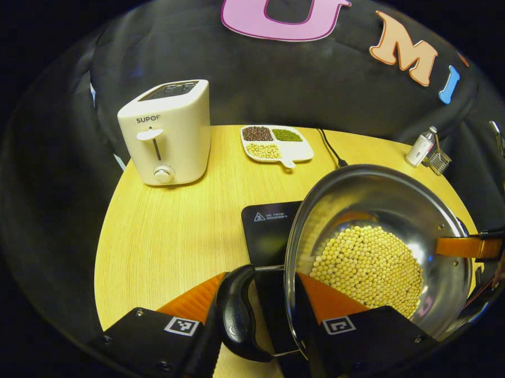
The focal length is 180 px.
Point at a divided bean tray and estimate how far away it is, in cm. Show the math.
Location: (276, 143)
Edges: (240, 137), (314, 153)
Apparent span = √((314 - 240)² + (153 - 137)²) = 76 px
True span ≈ 16.1 cm
Depth = focal length · true span / apparent span = 180 · 16.1 / 76 = 38.1 cm
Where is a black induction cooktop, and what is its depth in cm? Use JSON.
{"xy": [269, 226], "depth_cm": 20.2}
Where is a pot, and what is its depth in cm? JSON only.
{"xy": [351, 186], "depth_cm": 17.2}
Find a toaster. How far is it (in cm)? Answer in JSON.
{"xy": [169, 133], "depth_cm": 19.0}
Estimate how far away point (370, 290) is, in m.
0.140
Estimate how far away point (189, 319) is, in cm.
6.7
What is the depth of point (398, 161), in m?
0.453
